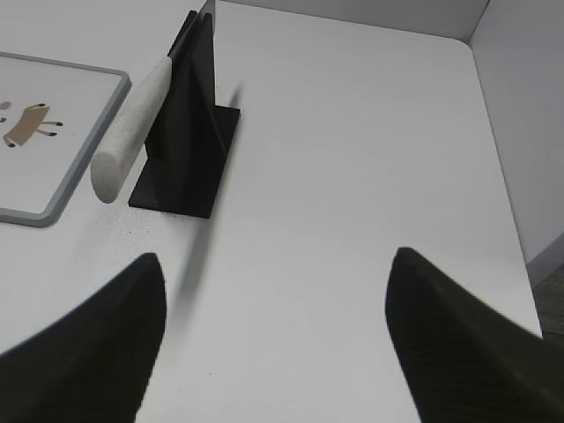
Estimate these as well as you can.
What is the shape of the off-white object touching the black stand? Long and roughly cylindrical
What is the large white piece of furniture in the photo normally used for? Putting things on
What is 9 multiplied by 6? 54
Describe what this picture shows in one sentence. A white tabletop holds a black stand with a long off-white object leaning on it, next to a grey-edged white board with brown markings, while two blurry dark gripper fingers show at the bottom.
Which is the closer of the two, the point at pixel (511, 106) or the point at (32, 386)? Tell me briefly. That's the point at (32, 386).
